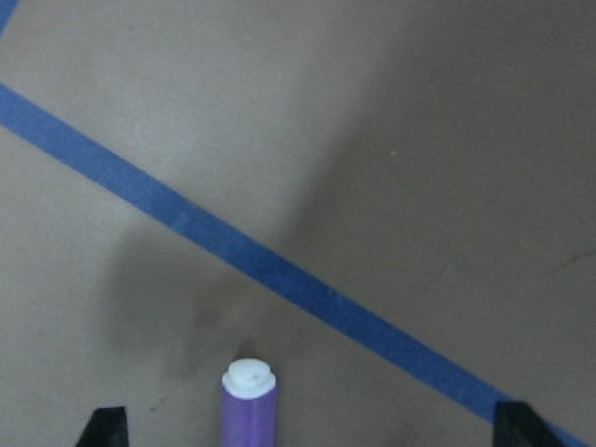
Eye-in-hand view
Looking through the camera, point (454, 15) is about 16 cm away.
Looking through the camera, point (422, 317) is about 18 cm away.
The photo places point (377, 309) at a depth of 18 cm.
